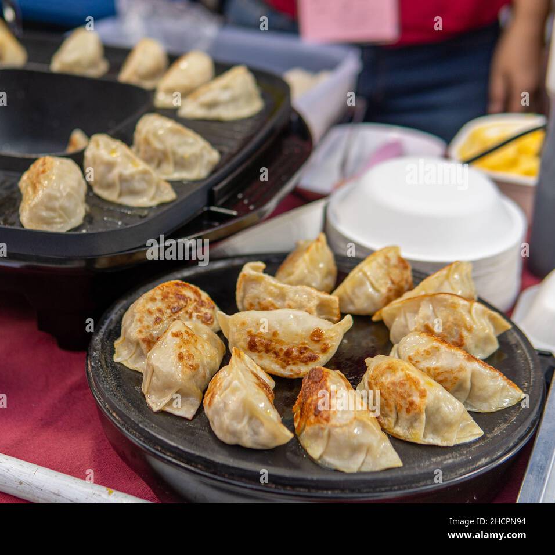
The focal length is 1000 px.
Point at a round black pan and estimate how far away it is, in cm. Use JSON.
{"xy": [290, 462], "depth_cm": 57.0}
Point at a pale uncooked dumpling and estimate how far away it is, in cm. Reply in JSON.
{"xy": [459, 372], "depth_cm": 61.3}
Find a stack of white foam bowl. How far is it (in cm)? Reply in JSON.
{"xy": [433, 222], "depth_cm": 76.0}
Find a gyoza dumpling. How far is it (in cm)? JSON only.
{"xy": [283, 338], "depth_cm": 63.6}
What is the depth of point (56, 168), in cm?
71.2
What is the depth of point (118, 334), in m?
0.664
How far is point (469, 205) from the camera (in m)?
0.765
